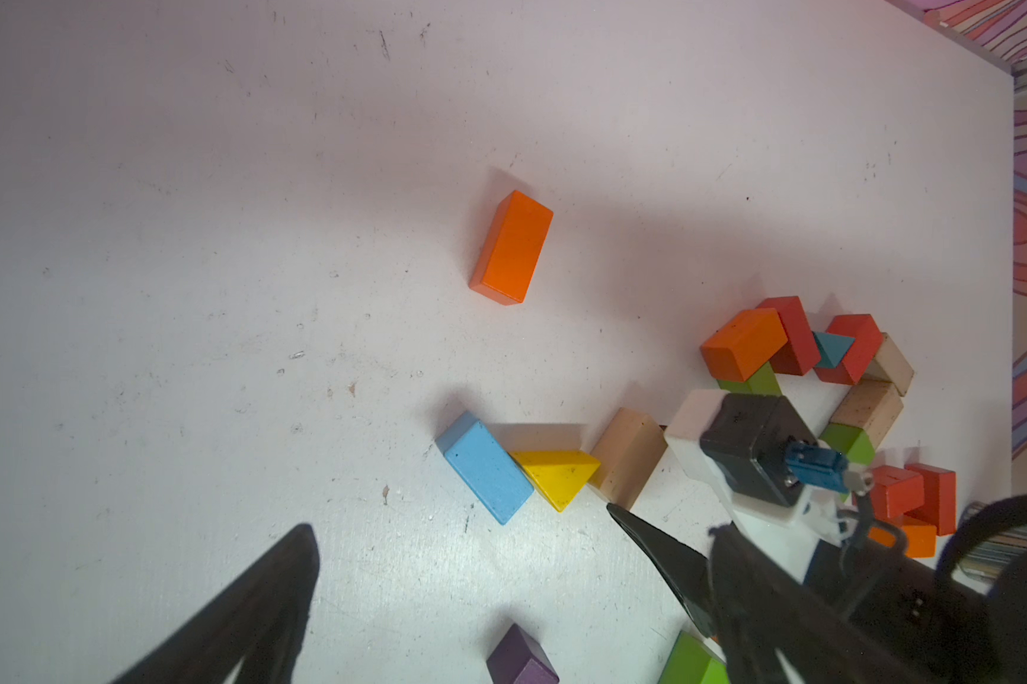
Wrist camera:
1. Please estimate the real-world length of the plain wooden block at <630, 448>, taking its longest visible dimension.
5.9 centimeters
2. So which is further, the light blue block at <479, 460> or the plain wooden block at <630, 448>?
the plain wooden block
